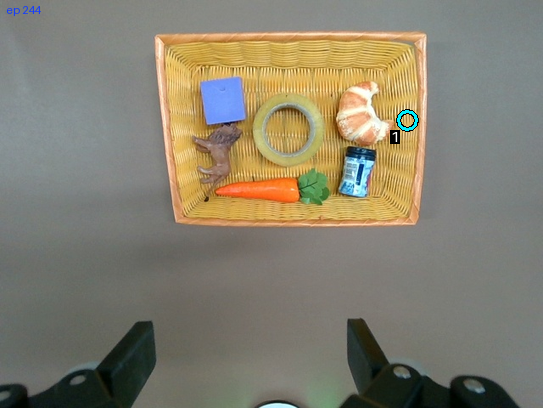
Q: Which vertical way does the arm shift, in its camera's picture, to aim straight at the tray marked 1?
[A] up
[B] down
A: A
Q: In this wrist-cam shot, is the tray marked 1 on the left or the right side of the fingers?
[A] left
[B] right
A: B
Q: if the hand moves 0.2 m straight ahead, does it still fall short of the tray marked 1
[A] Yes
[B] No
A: A
